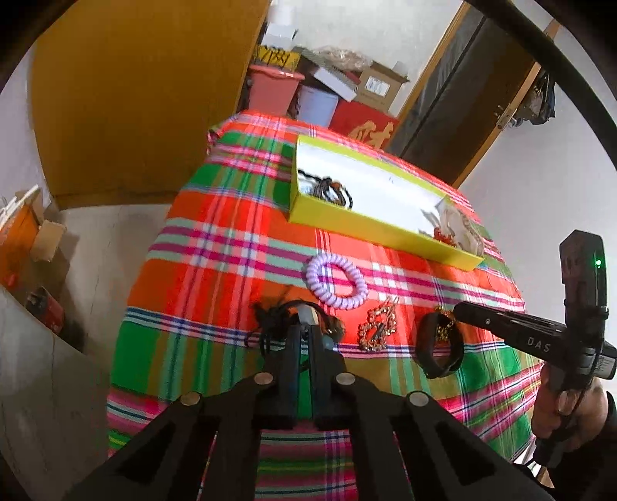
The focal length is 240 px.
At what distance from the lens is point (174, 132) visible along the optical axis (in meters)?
0.56

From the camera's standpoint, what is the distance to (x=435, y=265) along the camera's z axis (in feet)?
0.87

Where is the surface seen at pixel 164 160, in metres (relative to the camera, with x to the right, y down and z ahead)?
(-0.475, -0.366, 0.635)

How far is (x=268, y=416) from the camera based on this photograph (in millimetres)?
64

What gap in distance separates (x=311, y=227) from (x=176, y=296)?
13.6 cm

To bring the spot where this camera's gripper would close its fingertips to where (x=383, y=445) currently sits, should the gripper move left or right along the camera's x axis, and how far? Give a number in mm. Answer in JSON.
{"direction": "right", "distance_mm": 21}

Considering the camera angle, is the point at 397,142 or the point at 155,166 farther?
the point at 397,142

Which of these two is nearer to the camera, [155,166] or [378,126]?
[155,166]

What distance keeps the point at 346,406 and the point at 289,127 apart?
42.2cm

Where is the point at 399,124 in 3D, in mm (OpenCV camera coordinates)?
(556, -859, 1141)

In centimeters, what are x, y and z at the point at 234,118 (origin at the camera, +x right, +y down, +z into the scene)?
(-14.3, -30.1, 38.8)

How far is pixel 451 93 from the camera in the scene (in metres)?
1.20

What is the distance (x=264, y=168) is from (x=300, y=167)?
0.157ft

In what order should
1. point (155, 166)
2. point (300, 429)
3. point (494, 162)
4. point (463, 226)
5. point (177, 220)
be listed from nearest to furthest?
point (300, 429) → point (177, 220) → point (463, 226) → point (155, 166) → point (494, 162)

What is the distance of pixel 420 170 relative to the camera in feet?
1.56

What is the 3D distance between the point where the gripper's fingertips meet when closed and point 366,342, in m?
0.07

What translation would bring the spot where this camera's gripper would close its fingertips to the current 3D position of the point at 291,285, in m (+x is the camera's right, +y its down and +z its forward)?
(-0.010, -0.022, 0.048)

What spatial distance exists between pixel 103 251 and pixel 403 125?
6.615 ft

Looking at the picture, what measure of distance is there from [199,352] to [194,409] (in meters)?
0.07

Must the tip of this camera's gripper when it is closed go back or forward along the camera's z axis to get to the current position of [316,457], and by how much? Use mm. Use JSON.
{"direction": "back", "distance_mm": 21}

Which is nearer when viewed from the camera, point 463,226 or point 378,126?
point 463,226

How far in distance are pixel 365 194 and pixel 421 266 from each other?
11.8 cm

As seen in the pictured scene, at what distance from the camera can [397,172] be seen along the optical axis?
33.1cm

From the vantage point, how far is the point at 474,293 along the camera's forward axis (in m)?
0.27

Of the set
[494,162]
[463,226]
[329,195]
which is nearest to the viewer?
[329,195]

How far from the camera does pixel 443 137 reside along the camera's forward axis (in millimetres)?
1573

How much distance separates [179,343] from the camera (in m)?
0.12
